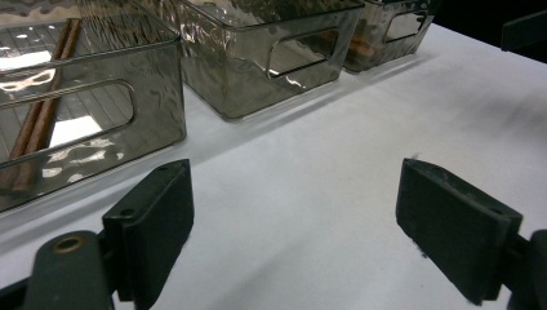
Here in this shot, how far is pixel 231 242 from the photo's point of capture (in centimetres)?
15.7

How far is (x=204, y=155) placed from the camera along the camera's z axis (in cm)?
20.2

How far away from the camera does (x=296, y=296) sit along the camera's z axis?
140 mm

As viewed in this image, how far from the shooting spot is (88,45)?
286 mm

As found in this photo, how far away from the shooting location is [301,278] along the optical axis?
0.482ft

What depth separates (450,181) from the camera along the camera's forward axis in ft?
0.246

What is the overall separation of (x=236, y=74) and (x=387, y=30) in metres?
0.202

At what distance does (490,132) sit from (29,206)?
374mm

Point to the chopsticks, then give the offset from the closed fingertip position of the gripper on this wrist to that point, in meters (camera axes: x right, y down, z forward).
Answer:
[41, 116], offset (-0.172, -0.034, 0.082)

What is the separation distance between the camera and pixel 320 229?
17.0cm

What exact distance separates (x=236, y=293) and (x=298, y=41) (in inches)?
12.10

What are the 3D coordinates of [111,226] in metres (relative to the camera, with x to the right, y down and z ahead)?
(-0.037, 0.016, 0.064)

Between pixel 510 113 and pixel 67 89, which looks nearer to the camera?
pixel 67 89

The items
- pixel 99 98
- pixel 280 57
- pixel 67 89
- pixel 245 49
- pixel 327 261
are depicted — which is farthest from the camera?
pixel 280 57

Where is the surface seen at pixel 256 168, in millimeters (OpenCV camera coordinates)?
(-12, 9, 199)

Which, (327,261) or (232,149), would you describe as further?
(232,149)

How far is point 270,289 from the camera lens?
14.0 cm

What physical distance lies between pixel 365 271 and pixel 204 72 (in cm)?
18.3
